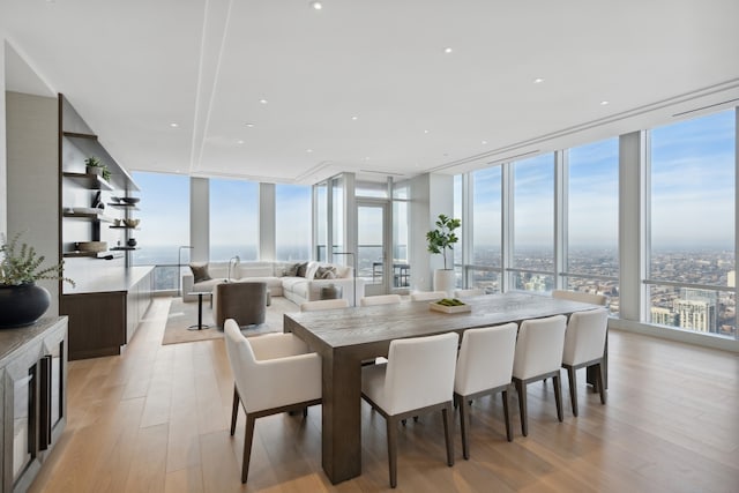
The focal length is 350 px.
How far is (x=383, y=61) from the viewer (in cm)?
313

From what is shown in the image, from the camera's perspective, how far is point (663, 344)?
4.41 m

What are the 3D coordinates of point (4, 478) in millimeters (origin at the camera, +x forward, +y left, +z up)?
(1518, 1590, -1010)

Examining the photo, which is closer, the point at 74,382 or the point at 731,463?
the point at 731,463

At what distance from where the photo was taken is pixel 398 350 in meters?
1.84

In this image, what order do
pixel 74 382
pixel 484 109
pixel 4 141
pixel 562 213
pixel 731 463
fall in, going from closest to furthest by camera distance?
pixel 731 463 < pixel 4 141 < pixel 74 382 < pixel 484 109 < pixel 562 213

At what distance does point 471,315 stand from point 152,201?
8.10 m

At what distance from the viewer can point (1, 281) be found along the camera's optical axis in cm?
196

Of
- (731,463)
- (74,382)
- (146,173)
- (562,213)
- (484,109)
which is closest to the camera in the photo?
(731,463)

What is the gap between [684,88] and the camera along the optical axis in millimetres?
3582

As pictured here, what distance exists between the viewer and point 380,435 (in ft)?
7.86

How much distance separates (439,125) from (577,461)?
13.4 feet

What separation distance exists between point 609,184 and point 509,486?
528 centimetres

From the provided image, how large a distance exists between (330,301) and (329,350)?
1.17 metres

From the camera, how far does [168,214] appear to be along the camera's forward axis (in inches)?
327

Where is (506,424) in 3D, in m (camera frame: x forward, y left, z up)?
(2.29, -0.90, -1.17)

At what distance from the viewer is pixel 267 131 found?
200 inches

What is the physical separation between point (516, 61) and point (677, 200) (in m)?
3.51

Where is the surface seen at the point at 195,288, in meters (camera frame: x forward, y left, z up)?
(6.64, 3.31, -0.79)

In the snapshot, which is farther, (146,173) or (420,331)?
(146,173)

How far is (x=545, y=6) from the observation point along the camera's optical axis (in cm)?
237

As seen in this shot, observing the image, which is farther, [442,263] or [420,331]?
[442,263]

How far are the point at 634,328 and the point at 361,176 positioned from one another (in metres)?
5.89
